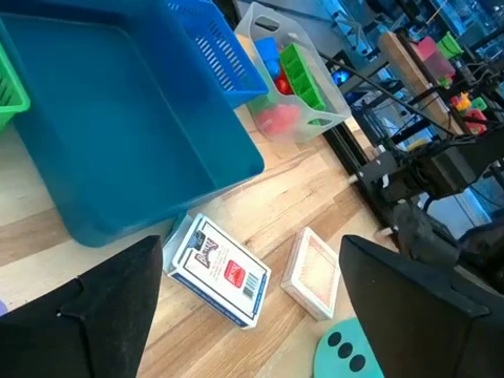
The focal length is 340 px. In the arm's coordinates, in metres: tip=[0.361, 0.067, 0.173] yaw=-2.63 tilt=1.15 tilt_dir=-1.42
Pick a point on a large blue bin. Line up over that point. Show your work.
Large blue bin: pixel (141, 146)
Going straight down, the gripper lands at: (73, 357)
Gap right in the image ≈ 0.012 m
Gap up in the image ≈ 0.196 m
Image right, in the arm's axes = (cos(yaw), sin(yaw)) = (cos(-2.63), sin(-2.63)) = (-0.872, -0.490)
Image up, in the arm's axes = (-sin(yaw), cos(yaw)) = (0.490, -0.872)
Move = gap right * image right + gap up * image up = 0.012 * (-0.872, -0.490) + 0.196 * (0.490, -0.872) = (0.086, -0.177) m
Target = tip + move = (0.361, 0.067) + (0.086, -0.177) = (0.447, -0.110) m
Distance to move = sqrt(0.086^2 + (-0.177)^2) = 0.197 m
Already lined up (within 0.02 m)? 0.197 >= 0.02, so no
